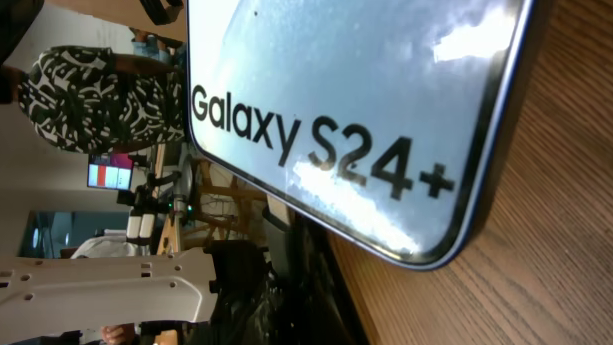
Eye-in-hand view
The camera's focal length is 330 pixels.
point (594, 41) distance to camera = 21 centimetres
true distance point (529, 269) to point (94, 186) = 374 centimetres
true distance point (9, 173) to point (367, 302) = 400 centimetres
